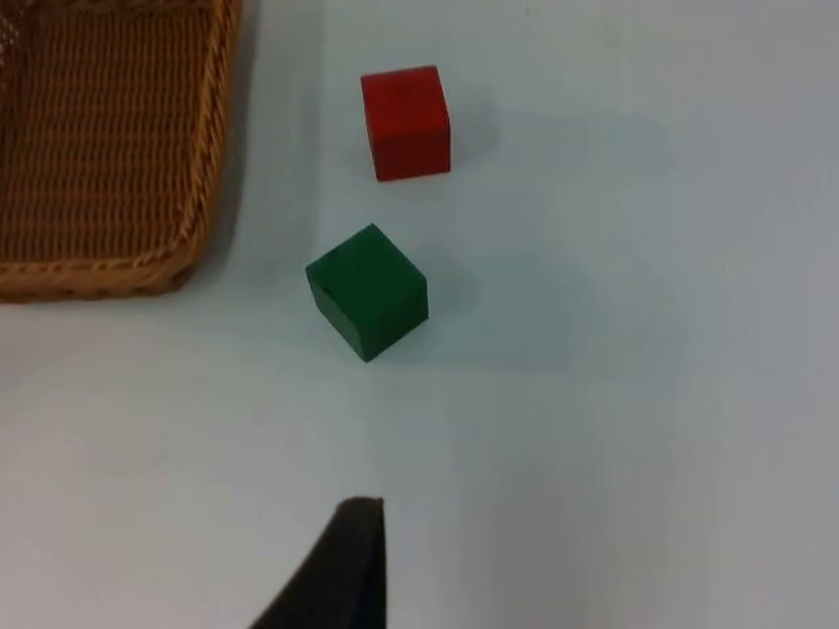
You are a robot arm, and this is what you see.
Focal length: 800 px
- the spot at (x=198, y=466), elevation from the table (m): 0.000
